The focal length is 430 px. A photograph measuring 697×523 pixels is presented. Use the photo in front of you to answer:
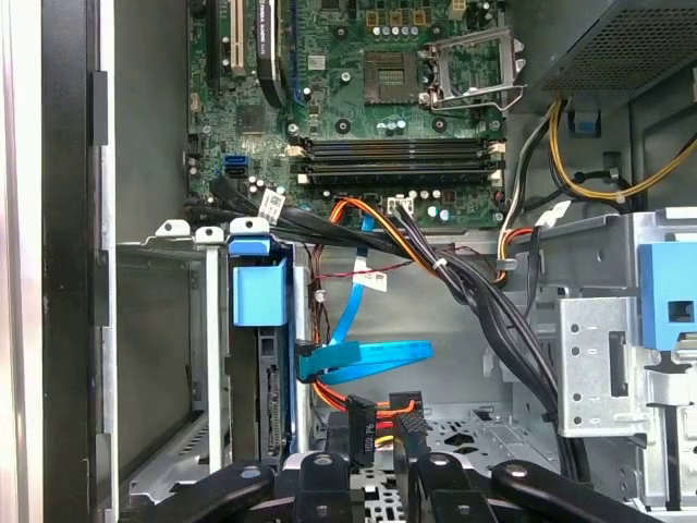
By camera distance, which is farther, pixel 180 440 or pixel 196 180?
pixel 196 180

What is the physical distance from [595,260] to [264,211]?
0.622 ft

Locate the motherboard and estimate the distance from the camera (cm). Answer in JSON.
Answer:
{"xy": [381, 109], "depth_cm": 34.3}

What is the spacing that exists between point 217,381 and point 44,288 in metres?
0.08

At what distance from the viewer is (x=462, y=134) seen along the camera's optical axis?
1.121 feet

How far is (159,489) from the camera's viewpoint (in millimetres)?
197

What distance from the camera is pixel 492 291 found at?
0.27 metres

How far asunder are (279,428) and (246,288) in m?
0.07

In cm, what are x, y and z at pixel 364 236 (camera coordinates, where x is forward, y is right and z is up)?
(28.0, 1.2, 1.9)

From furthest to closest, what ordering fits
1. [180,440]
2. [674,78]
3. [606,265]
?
[674,78], [180,440], [606,265]

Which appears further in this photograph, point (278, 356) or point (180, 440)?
point (180, 440)

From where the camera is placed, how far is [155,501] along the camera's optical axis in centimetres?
18.9

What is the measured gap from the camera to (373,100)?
339 millimetres

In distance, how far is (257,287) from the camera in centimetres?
19.4

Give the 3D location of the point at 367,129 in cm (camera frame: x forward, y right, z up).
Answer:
(34.2, 1.7, 10.8)

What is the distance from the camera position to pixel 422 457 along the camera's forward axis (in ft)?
0.37

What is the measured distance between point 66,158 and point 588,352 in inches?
9.41

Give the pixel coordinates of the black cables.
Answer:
(479, 295)

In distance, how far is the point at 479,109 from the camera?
335mm
